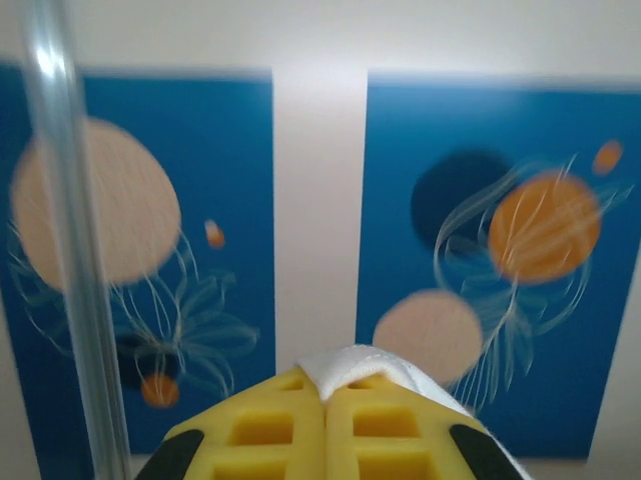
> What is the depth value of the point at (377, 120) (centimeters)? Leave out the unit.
52.0
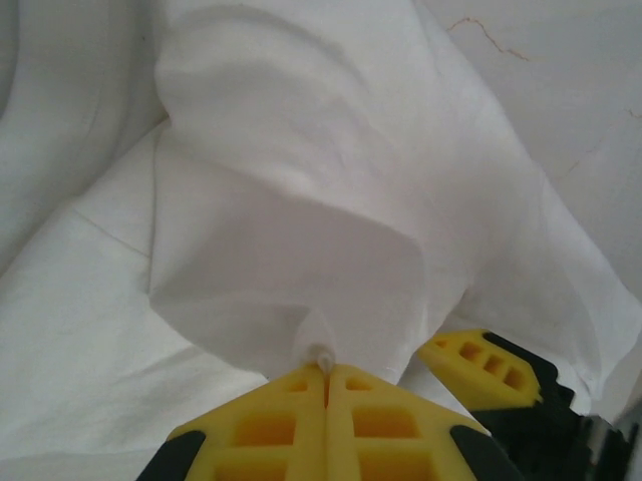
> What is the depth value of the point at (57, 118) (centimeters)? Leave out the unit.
12.2
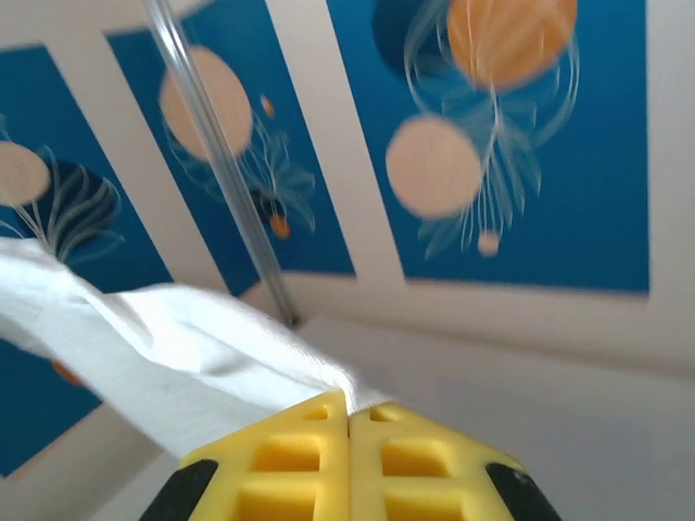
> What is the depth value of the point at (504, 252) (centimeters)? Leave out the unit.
71.3
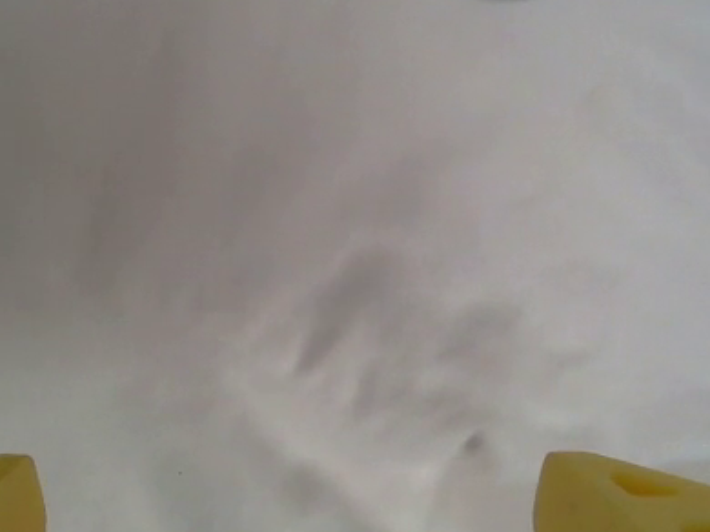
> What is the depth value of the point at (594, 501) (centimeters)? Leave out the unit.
8.3
